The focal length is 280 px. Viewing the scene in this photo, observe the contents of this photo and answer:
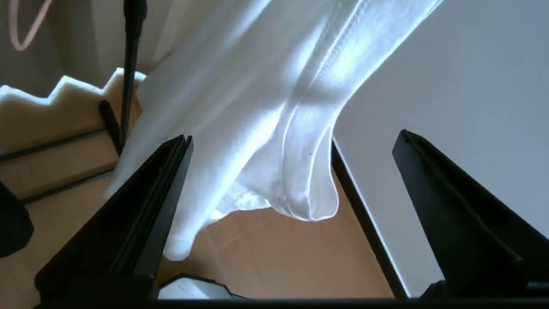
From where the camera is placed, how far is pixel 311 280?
1369mm

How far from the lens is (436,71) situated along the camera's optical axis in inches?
42.13

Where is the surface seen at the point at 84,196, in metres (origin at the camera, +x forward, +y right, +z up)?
(1.028, -0.693, -0.157)

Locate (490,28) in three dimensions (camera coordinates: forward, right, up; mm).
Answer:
(906, 713, 408)

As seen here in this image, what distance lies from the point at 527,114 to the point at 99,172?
4.959 feet

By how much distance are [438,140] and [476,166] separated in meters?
0.16

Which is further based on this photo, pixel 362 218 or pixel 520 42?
pixel 362 218

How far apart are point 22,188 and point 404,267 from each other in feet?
5.71

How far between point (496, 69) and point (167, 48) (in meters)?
1.20

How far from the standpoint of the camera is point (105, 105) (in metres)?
1.13

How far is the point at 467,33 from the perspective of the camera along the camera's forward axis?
0.96 m

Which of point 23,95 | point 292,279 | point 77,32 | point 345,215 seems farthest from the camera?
point 345,215

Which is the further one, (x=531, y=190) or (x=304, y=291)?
(x=304, y=291)

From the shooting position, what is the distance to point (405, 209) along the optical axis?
4.511 ft

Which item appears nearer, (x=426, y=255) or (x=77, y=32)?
(x=77, y=32)

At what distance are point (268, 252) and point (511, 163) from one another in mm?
1013

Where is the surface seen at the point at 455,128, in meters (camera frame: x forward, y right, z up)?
(1.076, 0.709, 0.099)

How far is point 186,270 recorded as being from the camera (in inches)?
43.70

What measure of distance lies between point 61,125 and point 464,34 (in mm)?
1505

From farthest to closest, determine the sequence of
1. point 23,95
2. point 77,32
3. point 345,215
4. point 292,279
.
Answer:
point 345,215 > point 292,279 > point 23,95 > point 77,32

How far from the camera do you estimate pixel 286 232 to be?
138.7 centimetres

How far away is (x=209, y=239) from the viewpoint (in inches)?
47.07

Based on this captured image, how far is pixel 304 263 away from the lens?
1.38 m
